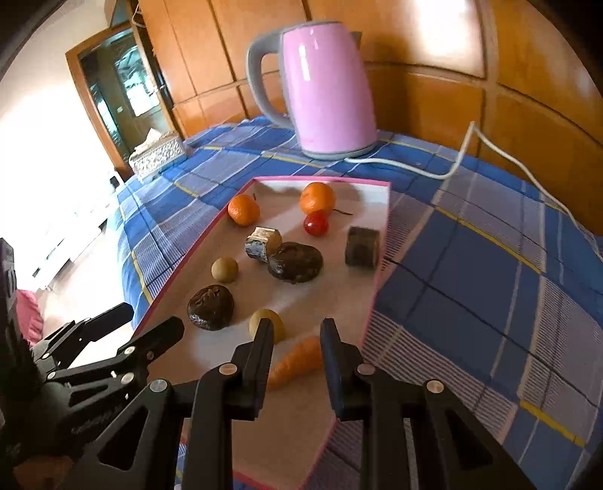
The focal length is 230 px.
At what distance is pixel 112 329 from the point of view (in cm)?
14.6

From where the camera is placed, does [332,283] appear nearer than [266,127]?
Yes

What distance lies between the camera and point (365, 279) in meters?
0.192

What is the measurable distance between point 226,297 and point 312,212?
4.75 inches

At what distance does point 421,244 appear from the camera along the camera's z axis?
0.680 feet

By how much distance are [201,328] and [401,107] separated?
1.651ft

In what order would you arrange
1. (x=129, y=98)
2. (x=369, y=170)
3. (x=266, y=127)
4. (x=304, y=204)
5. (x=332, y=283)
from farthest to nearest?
(x=129, y=98) > (x=266, y=127) > (x=369, y=170) > (x=304, y=204) > (x=332, y=283)

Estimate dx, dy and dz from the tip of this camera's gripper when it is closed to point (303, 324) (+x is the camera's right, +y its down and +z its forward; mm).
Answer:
(4, 12, 48)

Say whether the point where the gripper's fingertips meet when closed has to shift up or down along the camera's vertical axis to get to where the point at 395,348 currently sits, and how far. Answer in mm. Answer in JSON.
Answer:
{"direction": "down", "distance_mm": 27}

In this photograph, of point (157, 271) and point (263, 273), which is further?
point (157, 271)

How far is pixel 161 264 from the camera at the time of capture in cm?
26.5

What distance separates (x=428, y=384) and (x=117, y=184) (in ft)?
7.749

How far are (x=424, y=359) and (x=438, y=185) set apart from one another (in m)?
0.234

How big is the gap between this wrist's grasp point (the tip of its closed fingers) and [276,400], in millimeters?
64

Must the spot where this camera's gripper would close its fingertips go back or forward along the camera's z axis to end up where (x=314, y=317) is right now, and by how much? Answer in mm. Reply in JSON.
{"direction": "forward", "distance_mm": 51}

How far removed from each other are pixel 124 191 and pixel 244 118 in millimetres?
503

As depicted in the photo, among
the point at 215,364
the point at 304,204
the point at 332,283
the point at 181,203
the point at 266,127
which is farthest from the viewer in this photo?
the point at 266,127

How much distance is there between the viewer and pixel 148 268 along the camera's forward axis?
272mm

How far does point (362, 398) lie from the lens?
2.49 inches

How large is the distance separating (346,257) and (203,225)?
21.0cm

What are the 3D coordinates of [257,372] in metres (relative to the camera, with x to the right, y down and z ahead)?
(-0.014, 0.040, 0.077)

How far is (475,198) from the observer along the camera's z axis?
0.769 ft

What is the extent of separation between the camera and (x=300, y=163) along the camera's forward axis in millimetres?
361

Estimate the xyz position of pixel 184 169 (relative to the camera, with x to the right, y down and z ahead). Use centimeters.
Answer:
(-29.3, -24.5, 51.9)

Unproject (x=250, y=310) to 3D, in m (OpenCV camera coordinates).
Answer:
(-0.040, 0.042, 0.196)

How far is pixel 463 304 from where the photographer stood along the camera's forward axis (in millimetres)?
160

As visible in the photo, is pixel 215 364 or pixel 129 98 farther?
pixel 129 98
